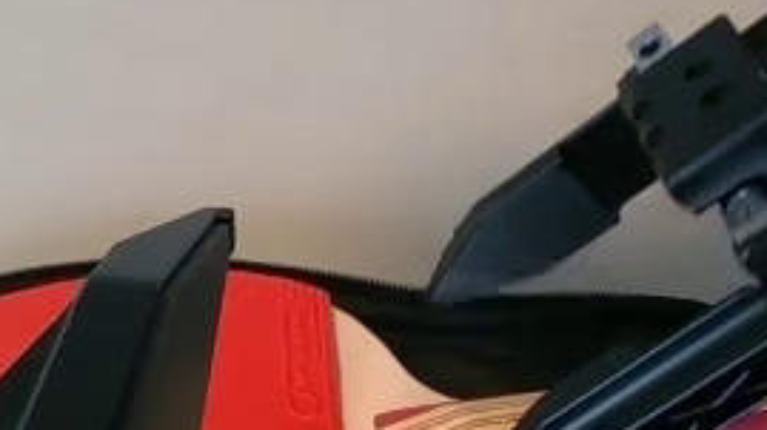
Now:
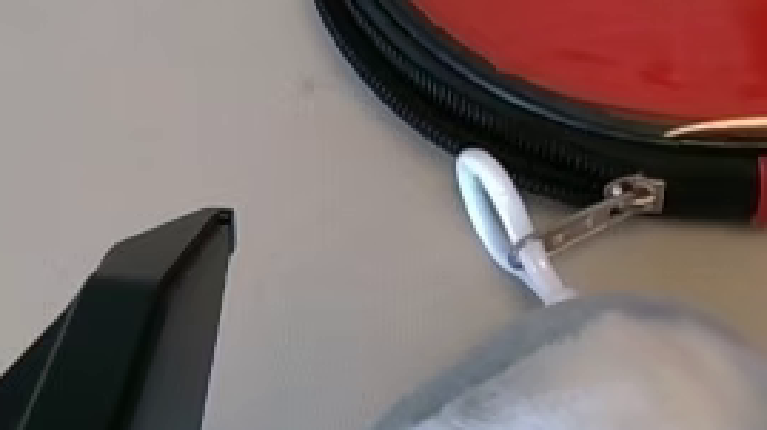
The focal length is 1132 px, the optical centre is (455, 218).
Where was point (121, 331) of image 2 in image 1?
on the gripper
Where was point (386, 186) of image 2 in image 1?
out of view
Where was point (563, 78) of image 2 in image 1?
out of view
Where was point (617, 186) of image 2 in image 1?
out of view
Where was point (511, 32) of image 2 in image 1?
out of view
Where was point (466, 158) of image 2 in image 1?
out of view
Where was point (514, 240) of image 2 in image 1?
out of view
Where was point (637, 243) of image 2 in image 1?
out of view
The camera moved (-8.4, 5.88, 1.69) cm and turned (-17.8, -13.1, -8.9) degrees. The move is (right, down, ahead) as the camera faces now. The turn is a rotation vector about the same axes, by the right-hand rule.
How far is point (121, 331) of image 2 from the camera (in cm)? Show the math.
In image 1: it moves with the camera, so can't triangulate
Depth ≈ 9.6 cm
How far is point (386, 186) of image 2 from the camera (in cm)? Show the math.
In image 1: out of view, so can't triangulate
Depth ≈ 23.4 cm
